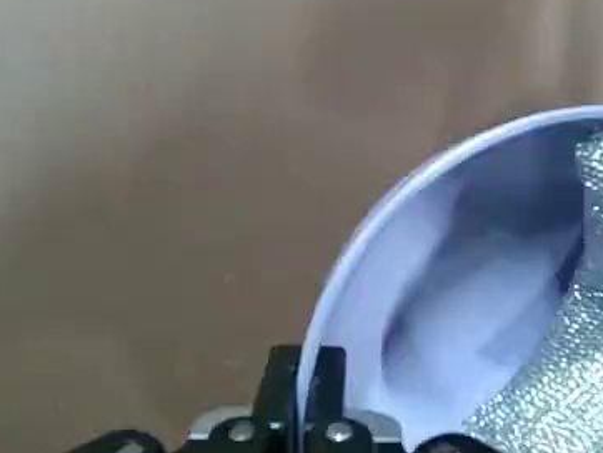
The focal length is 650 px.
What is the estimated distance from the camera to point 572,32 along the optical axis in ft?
0.611

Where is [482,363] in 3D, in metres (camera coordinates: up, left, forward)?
(-0.037, -0.049, 0.177)

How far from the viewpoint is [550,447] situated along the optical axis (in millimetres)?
171

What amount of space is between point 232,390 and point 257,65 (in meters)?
0.096

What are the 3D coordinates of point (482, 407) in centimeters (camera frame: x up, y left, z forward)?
(-4.9, -5.0, 17.8)

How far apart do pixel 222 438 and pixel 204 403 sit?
91 millimetres

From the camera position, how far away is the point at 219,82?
7.09 inches

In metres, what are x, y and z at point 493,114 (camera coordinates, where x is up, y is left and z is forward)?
(0.034, -0.058, 0.189)

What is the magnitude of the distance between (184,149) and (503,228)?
3.54 inches

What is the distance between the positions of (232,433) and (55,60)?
115 mm

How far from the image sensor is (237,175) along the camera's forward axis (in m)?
0.186

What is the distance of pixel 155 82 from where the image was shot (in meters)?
0.178

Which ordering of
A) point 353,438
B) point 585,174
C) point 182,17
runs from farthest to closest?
point 182,17
point 585,174
point 353,438

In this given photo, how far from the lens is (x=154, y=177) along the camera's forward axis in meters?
0.184

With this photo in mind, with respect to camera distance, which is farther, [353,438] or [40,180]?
[40,180]

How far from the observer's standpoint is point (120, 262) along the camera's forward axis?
18.8 cm

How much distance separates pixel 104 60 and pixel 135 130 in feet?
0.068

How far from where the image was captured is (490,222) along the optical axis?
16.2 cm

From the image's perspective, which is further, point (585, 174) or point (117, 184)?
point (117, 184)

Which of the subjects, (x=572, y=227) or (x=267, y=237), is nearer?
(x=572, y=227)

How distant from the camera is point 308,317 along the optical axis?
196 millimetres

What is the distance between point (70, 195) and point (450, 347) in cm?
11.2

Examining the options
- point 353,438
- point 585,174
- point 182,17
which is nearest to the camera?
point 353,438
